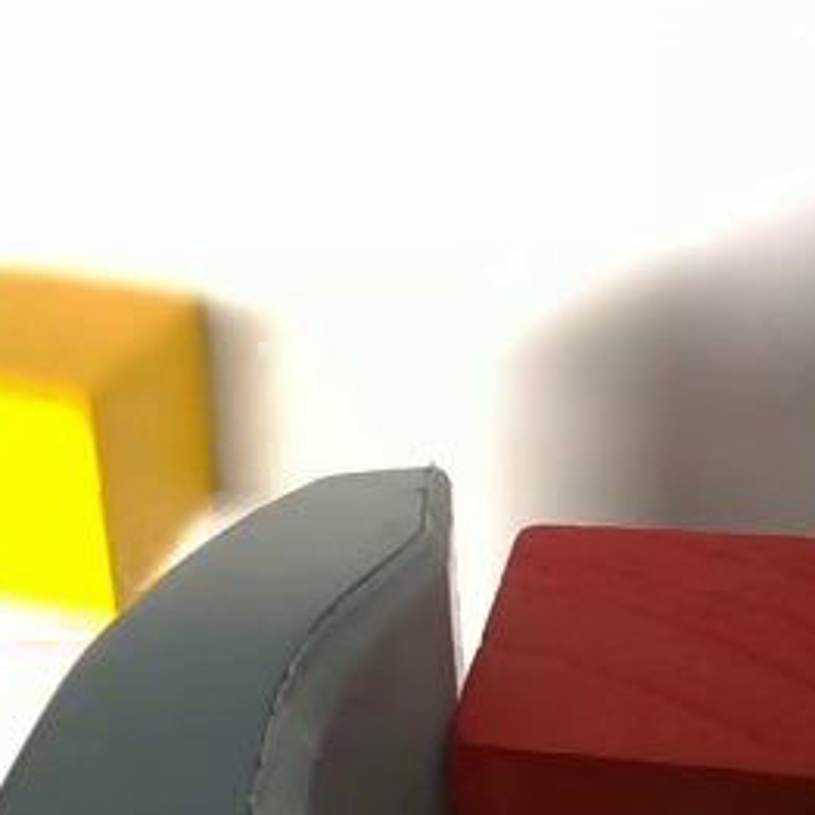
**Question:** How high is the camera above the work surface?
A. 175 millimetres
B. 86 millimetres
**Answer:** A

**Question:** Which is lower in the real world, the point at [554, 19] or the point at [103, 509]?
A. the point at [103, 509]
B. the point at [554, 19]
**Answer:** B

